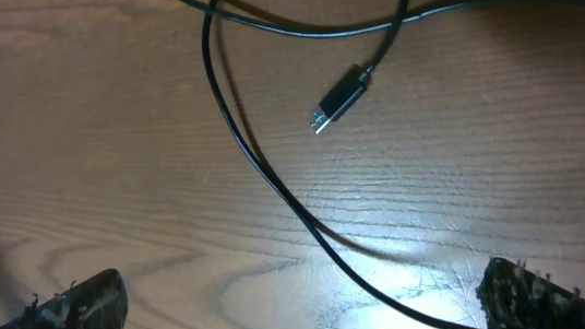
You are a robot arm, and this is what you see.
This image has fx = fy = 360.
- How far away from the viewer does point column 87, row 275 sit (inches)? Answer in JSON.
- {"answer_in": 13.3}
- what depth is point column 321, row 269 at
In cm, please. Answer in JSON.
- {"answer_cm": 23.8}
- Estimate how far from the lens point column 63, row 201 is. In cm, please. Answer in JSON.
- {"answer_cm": 32.9}
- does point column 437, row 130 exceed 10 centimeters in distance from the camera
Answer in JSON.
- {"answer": true}
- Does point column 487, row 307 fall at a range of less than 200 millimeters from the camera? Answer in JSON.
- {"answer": true}
